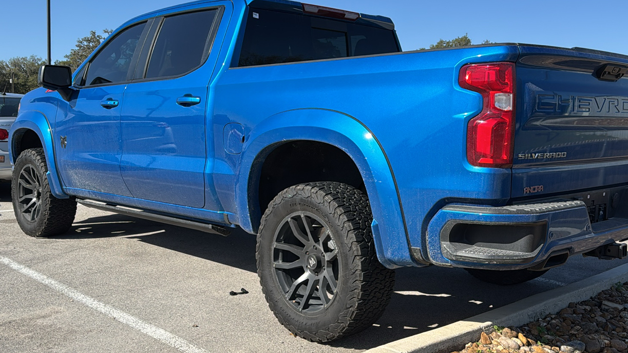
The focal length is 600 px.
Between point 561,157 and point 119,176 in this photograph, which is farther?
point 119,176

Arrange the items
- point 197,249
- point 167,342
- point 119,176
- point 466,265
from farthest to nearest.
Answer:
point 197,249, point 119,176, point 167,342, point 466,265

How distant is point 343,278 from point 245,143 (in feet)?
3.65

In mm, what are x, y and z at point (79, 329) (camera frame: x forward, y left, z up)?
(3676, 1420, -927)

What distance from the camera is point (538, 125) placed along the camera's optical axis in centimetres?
290

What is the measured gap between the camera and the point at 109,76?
5262 millimetres

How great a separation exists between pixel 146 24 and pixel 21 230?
9.92 ft

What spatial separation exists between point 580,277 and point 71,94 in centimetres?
476

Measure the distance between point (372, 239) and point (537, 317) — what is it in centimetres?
136

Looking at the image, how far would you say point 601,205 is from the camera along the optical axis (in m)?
3.38

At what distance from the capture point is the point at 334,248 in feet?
11.0

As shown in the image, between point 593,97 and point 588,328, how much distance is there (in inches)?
58.7

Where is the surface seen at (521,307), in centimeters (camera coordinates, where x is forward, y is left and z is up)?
(377, -131, -83)

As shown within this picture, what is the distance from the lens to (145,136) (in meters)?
4.61

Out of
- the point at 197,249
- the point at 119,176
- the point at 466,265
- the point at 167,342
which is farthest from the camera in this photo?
the point at 197,249

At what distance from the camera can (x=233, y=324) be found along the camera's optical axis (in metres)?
3.79

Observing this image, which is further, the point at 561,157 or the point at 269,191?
the point at 269,191

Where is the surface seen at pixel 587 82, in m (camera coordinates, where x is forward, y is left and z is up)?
(3.20, -1.47, 0.51)

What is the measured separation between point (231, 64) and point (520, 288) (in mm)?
2802

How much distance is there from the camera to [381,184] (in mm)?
3080

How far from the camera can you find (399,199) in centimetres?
303

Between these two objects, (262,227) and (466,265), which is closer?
(466,265)

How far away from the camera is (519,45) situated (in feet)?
9.18
